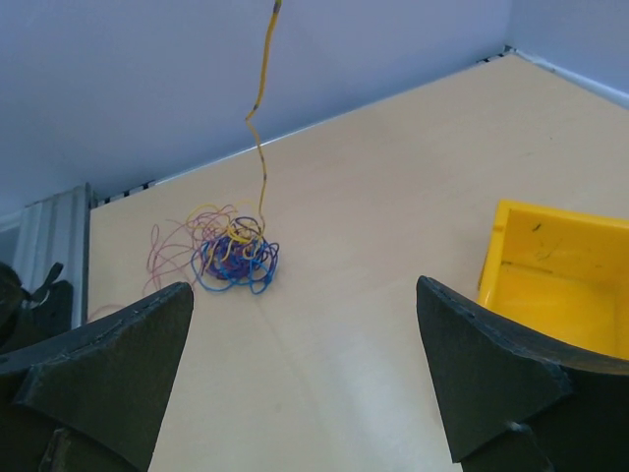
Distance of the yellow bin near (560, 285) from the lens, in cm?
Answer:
About 34.4 cm.
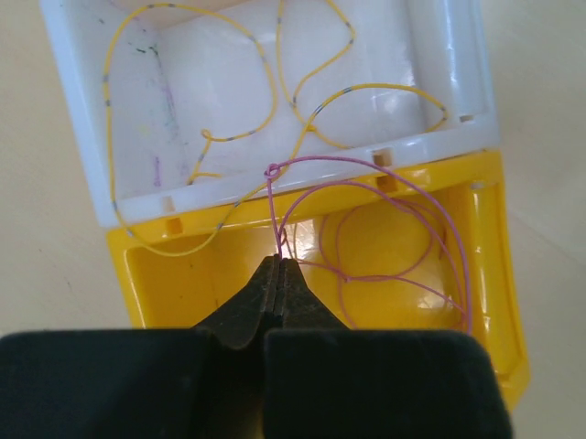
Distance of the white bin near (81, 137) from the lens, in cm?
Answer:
About 15.3 cm.
